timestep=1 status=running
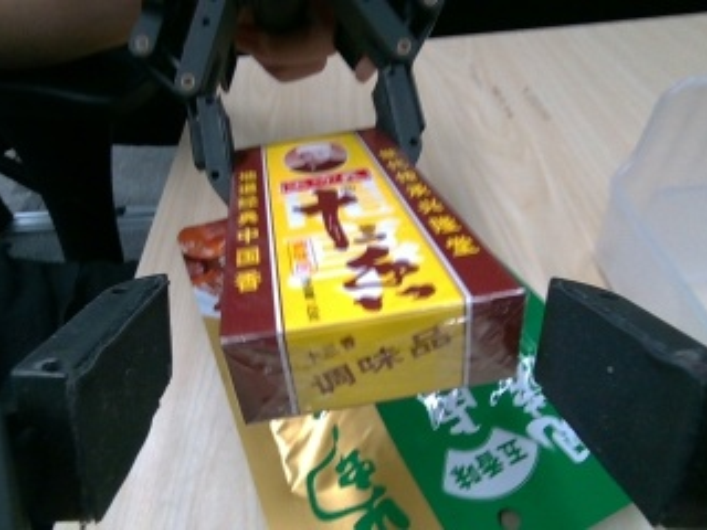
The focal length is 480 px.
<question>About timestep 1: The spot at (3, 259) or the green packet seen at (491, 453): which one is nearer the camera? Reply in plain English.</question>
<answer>Should be the green packet seen at (491, 453).</answer>
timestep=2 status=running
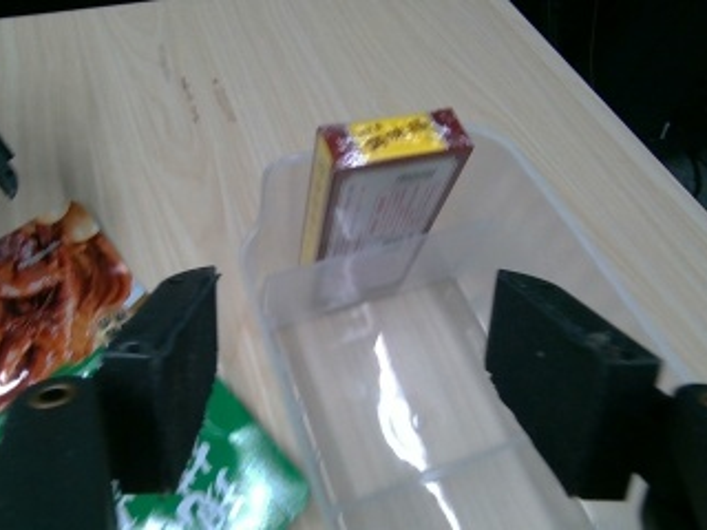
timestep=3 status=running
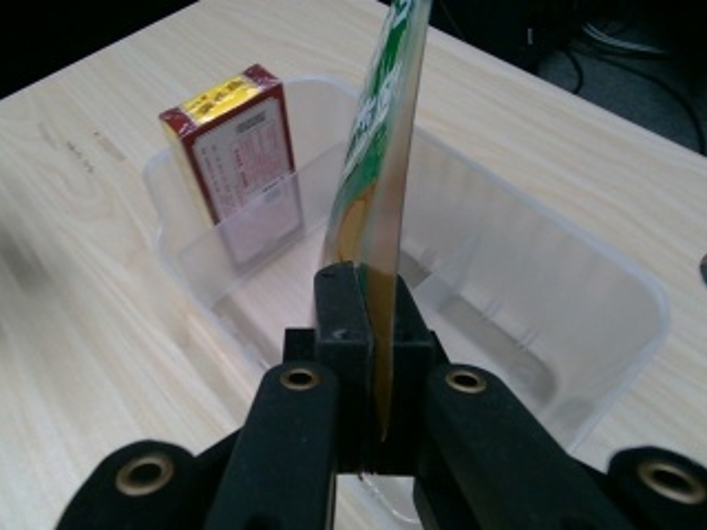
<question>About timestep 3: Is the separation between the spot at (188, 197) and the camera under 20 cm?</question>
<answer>No.</answer>
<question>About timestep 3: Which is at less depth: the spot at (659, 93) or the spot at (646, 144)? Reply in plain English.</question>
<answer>Should be the spot at (646, 144).</answer>
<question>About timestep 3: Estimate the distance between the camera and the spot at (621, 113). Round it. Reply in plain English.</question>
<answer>It's 131 cm away.</answer>
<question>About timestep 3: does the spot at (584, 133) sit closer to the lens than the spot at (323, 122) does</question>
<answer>No.</answer>
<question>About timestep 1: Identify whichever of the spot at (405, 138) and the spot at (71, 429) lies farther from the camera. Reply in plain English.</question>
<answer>the spot at (405, 138)</answer>
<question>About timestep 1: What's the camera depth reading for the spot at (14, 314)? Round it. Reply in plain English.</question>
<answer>Roughly 29 cm from the viewpoint.</answer>
